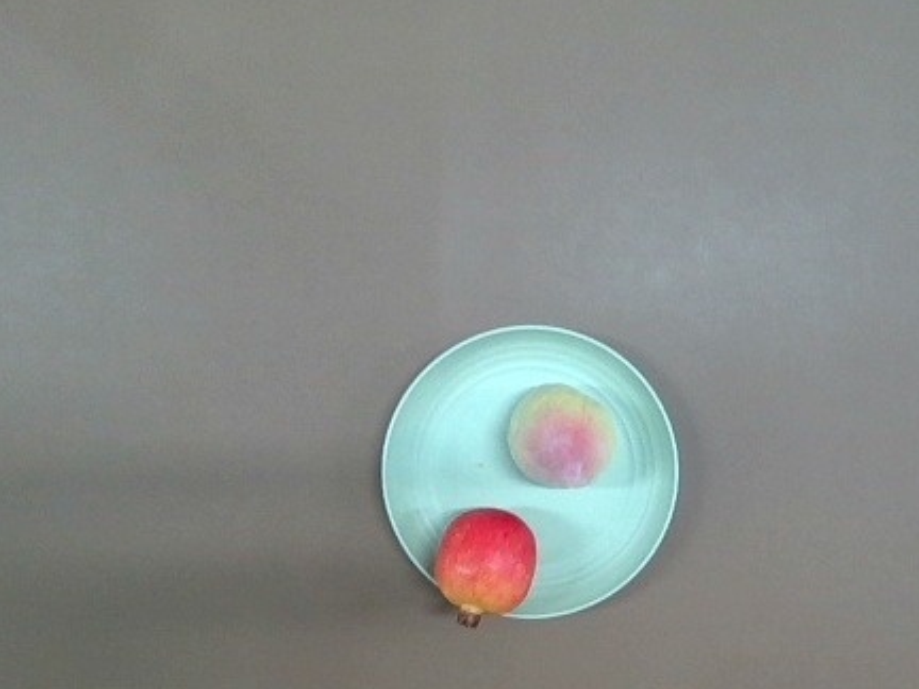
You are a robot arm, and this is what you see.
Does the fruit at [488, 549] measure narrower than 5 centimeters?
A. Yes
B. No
B.
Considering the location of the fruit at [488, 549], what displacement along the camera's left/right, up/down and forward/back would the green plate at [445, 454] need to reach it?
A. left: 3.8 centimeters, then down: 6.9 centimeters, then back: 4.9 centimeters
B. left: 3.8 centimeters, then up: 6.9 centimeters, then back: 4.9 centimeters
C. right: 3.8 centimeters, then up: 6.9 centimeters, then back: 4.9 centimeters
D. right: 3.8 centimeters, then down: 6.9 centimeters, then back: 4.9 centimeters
D.
